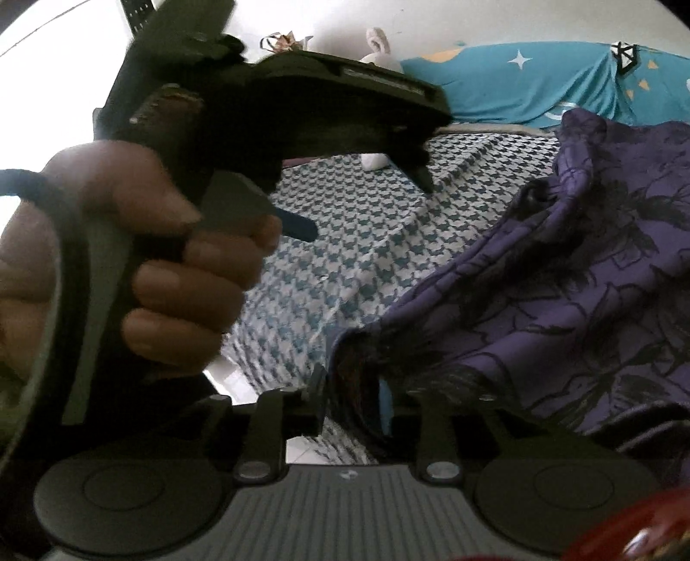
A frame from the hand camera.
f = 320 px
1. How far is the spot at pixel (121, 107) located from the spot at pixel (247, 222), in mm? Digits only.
77
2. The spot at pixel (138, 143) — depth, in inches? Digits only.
3.4
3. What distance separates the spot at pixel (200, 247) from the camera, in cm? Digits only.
10.7
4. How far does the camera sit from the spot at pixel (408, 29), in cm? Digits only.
59.2
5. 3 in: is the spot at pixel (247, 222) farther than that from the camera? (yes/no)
Yes
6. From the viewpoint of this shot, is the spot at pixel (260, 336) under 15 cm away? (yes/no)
No
